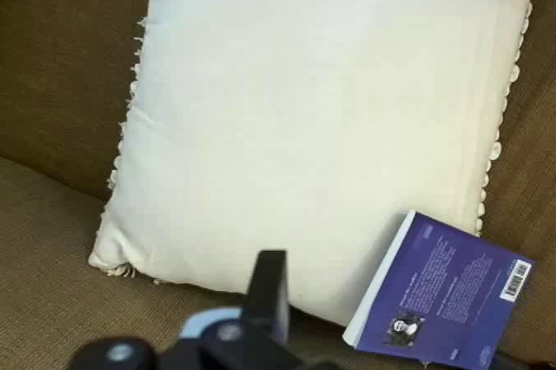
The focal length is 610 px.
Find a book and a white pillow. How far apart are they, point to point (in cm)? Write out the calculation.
Book: at (437, 305), depth ≈ 66.9 cm
White pillow: at (326, 69), depth ≈ 61.0 cm
Difference across the image ≈ 27.5 cm
Depth difference = 66.9 − 61.0 = 5.9 cm
Straight-line distance = √(difference across the image² + depth difference²) = √(27.5² + 5.9²) = 28.1 cm
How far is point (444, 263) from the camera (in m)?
0.650
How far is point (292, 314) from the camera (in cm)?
76.5
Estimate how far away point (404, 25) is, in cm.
61.1
